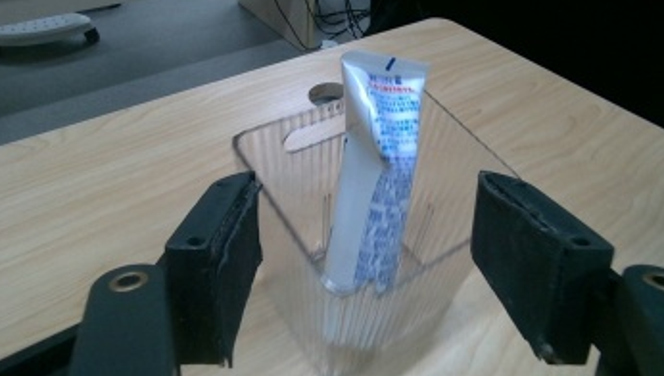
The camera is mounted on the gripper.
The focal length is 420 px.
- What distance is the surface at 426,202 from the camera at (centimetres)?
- Around 25.7cm
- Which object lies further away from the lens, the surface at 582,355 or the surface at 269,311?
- The surface at 269,311
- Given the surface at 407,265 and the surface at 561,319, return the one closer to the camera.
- The surface at 561,319
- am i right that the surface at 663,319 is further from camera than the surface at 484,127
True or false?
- False
